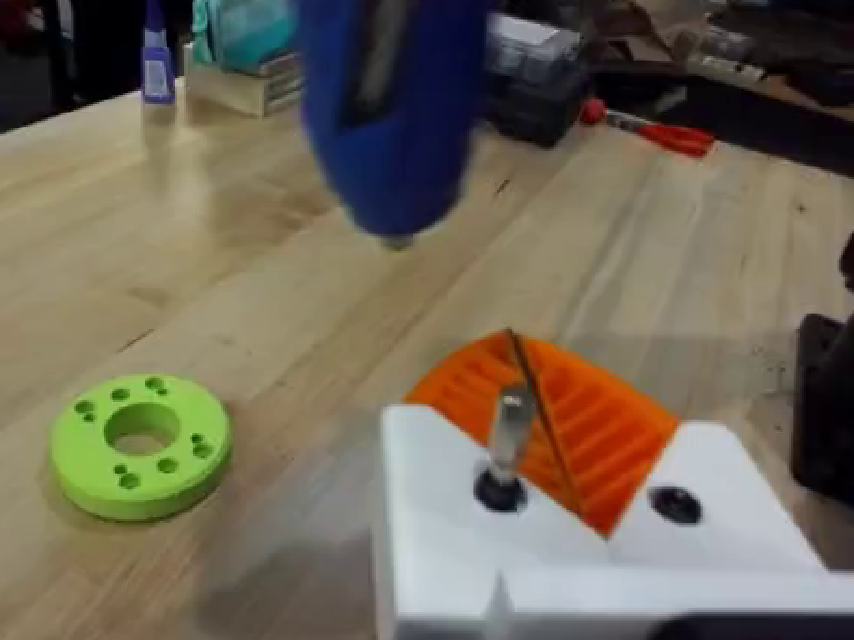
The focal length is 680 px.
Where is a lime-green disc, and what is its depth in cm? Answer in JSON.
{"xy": [133, 488], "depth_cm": 32.8}
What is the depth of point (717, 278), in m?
0.59
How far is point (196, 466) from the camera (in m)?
0.34
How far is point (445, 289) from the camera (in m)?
0.53
